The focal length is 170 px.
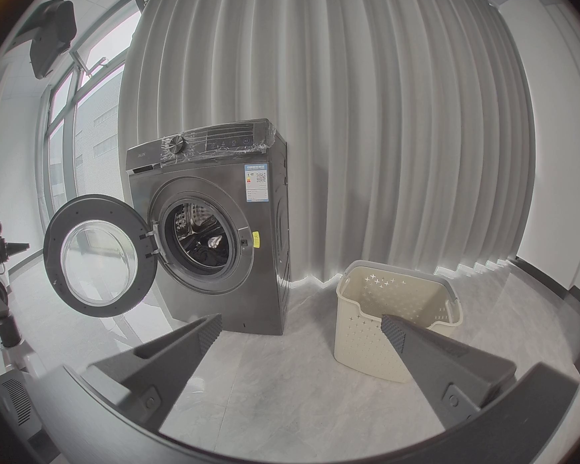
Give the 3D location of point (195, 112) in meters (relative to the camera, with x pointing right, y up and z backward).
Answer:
(-0.560, 0.686, -0.813)

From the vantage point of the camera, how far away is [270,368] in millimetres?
564

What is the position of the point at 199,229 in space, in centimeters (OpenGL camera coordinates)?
(-49.4, 1.2, -89.0)

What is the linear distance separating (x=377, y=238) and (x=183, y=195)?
39.55 inches

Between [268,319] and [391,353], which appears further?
[268,319]

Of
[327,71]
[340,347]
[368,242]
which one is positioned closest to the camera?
[340,347]

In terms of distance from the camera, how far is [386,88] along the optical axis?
654 mm

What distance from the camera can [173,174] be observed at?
49.8cm

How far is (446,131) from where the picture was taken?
26.47 inches

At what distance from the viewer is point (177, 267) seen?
0.636 metres

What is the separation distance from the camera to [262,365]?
57.7 cm

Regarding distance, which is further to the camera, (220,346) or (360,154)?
(360,154)

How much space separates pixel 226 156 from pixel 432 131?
3.455 ft

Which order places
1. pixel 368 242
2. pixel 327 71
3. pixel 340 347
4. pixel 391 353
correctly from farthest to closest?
pixel 368 242
pixel 327 71
pixel 340 347
pixel 391 353

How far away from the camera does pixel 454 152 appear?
0.701 m

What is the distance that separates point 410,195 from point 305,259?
0.752 metres

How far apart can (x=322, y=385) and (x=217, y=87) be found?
1470mm

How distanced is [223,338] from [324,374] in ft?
1.543

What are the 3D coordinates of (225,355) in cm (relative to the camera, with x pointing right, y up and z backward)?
(-27.8, -51.7, -61.3)

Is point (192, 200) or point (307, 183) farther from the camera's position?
point (307, 183)

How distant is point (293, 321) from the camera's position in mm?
794

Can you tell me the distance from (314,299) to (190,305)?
0.644 meters

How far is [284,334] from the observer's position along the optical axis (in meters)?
0.726
